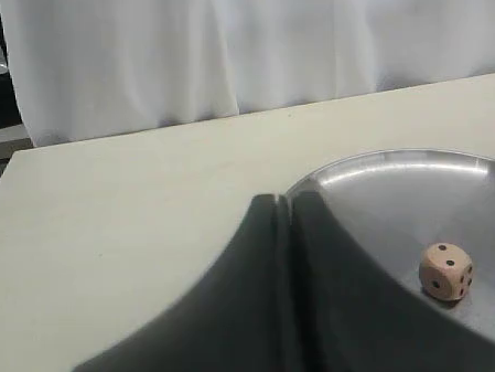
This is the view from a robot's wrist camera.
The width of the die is four centimetres.
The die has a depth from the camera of thirty-seven centimetres.
